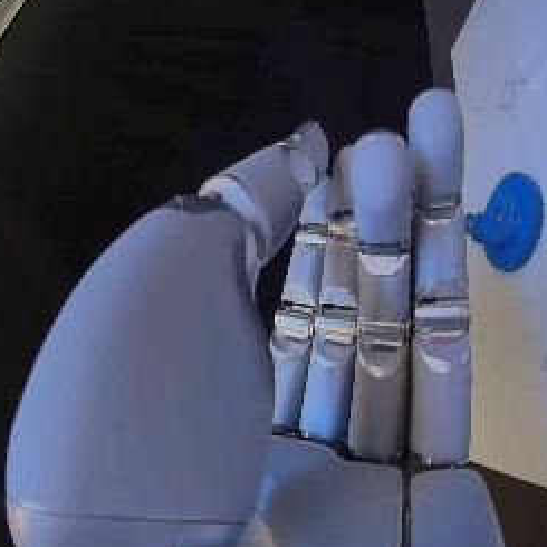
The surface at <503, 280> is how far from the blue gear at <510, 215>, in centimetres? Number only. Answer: 4
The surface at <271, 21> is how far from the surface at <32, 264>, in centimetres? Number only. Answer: 93
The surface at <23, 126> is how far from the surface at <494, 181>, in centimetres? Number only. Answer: 136
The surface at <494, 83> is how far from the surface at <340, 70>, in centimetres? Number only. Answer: 59
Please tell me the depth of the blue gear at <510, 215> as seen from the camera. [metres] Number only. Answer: 0.18
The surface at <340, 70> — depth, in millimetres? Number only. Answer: 736
